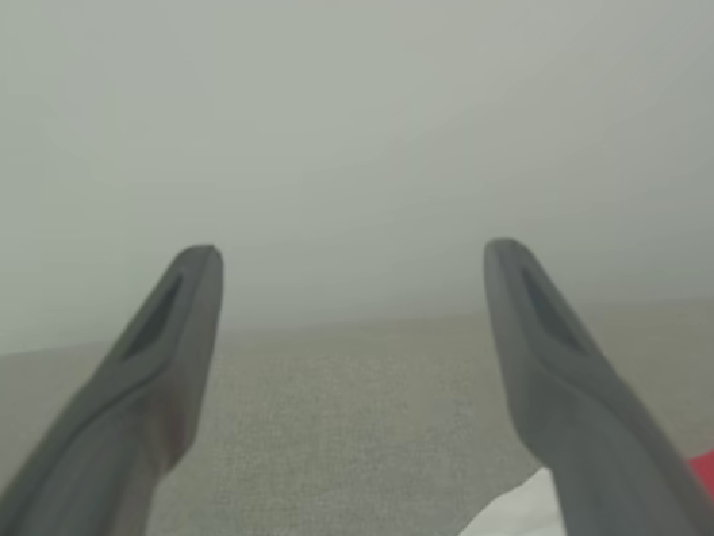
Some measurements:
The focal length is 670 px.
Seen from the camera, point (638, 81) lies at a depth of 23.0 inches.
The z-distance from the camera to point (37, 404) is 17.2 inches.
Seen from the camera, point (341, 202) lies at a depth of 25.0 inches.
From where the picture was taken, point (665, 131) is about 23.8 inches away.
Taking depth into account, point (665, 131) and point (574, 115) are 3.6 inches apart.
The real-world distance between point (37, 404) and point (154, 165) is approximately 10.2 inches.
